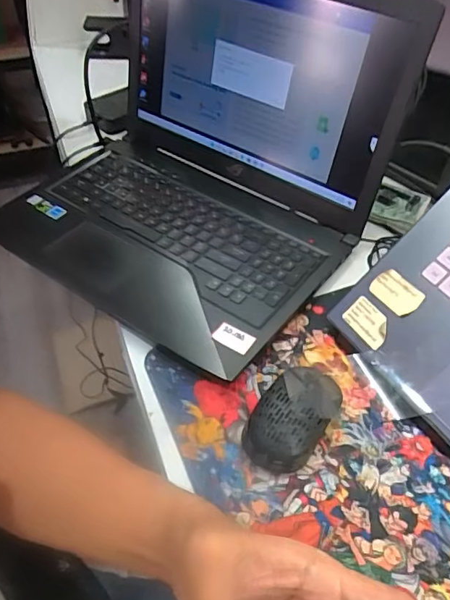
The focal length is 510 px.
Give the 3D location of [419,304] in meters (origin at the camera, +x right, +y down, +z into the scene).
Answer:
(0.183, 0.004, 0.473)

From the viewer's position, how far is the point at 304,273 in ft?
1.844

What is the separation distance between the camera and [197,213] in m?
0.627

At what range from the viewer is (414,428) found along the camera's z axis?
0.450 meters

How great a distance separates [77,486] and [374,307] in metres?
0.311

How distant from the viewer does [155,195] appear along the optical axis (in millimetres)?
655

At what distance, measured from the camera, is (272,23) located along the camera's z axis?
55.4 cm

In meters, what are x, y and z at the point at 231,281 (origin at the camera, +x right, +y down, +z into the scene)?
(0.008, -0.020, 0.547)

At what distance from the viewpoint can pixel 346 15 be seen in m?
0.515

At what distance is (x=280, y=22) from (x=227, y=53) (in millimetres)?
84

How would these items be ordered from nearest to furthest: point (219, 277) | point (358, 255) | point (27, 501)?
1. point (27, 501)
2. point (219, 277)
3. point (358, 255)

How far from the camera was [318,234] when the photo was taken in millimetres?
607

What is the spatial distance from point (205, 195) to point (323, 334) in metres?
0.254

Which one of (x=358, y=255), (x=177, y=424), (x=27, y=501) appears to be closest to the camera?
(x=27, y=501)

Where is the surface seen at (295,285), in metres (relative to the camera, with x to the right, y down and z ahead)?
(0.077, -0.016, 0.548)

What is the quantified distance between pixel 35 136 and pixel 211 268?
166.3cm

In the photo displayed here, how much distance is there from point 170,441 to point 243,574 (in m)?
0.191

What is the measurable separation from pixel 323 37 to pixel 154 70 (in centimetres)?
23.2

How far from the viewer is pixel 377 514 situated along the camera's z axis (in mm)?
399

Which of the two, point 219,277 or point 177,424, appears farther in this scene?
point 219,277

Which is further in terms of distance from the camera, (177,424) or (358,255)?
(358,255)

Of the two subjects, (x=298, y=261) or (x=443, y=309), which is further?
(x=298, y=261)

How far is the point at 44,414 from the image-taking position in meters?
0.414
